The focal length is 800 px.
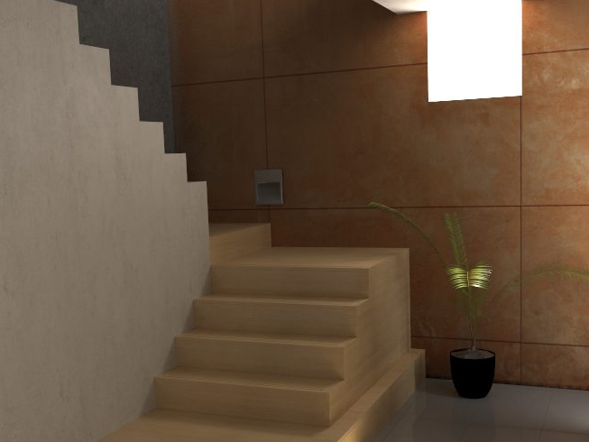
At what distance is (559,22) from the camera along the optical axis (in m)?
5.19

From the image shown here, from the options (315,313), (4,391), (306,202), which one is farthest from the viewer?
(306,202)

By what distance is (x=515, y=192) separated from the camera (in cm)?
538

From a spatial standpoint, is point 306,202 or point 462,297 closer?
point 462,297

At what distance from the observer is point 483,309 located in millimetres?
5520

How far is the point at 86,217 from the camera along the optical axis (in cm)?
390

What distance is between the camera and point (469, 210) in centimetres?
550

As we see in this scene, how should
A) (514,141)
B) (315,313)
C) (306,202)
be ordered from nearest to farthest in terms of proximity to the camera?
(315,313) → (514,141) → (306,202)

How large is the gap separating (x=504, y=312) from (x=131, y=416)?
2.63m

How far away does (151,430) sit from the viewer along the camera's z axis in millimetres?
4106

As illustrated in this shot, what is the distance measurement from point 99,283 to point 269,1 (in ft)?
9.20

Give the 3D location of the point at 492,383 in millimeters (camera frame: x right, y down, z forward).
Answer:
(1269, 1051, 5206)

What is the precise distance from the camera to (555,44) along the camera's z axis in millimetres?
5216

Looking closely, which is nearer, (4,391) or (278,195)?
(4,391)

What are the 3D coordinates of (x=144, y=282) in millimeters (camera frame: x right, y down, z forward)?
(-833, 344, 4397)

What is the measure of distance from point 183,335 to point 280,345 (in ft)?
2.14

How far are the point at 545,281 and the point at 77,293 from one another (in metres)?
3.10

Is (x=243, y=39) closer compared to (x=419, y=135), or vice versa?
(x=419, y=135)

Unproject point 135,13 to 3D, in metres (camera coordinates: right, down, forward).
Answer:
(-1.15, -1.50, 5.79)

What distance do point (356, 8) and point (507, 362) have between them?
264cm

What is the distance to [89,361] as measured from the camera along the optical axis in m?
3.91

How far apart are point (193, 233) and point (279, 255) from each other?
2.59ft

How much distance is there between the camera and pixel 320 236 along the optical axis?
5.90 m
